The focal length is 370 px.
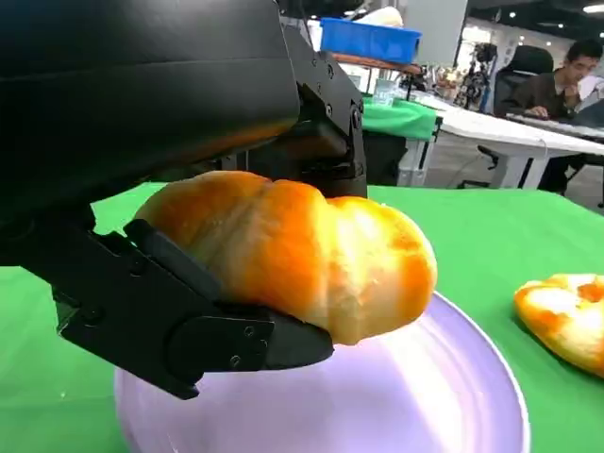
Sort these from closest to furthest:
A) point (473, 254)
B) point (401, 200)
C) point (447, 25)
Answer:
point (473, 254), point (401, 200), point (447, 25)

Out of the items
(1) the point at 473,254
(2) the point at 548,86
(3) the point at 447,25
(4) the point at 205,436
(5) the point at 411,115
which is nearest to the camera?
(4) the point at 205,436

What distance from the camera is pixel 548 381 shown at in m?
0.217

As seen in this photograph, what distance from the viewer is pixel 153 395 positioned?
163 millimetres

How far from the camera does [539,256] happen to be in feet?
1.249

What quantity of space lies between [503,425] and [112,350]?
0.555 ft

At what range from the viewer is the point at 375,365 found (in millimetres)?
211

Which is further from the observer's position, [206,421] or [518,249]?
[518,249]

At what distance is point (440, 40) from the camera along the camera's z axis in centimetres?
112.8

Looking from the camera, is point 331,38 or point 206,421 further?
point 331,38

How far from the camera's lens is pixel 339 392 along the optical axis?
19.2 cm

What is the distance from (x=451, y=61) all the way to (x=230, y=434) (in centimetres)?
122.5

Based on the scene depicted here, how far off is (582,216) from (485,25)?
16.331ft

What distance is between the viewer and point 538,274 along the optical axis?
0.342 meters

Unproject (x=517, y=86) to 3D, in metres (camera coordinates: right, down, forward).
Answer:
(1.597, -1.080, 2.792)

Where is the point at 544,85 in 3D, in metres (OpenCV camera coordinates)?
(1.641, -0.993, 2.546)

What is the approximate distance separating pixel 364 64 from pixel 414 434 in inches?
34.64

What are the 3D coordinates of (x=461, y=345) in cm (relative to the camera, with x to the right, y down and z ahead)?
(9.0, 6.9, 21.6)

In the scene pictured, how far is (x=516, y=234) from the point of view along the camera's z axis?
0.431 meters

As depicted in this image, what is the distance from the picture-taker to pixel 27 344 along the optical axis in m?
0.202

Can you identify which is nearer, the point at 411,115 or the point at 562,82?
the point at 411,115

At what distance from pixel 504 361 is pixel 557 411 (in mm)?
43

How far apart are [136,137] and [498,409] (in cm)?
19.3
